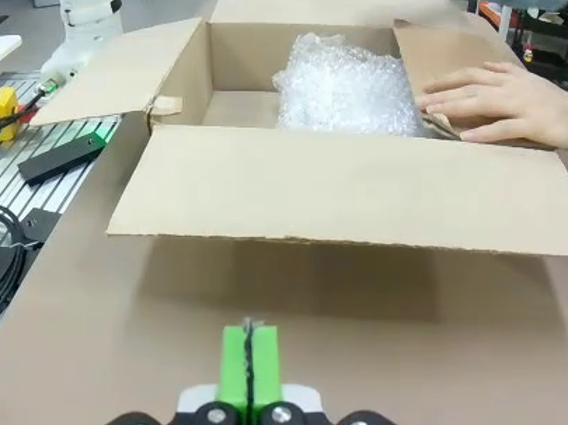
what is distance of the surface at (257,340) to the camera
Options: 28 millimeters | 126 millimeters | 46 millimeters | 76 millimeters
126 millimeters
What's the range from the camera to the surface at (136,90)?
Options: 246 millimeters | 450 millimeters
450 millimeters
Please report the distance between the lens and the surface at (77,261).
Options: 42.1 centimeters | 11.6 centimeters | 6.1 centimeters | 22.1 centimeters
42.1 centimeters
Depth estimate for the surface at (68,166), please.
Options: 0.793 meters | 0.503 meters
0.793 meters
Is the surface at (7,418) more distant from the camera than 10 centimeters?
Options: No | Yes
Yes
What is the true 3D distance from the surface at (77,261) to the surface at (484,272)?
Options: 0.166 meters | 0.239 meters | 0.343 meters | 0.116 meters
0.343 meters
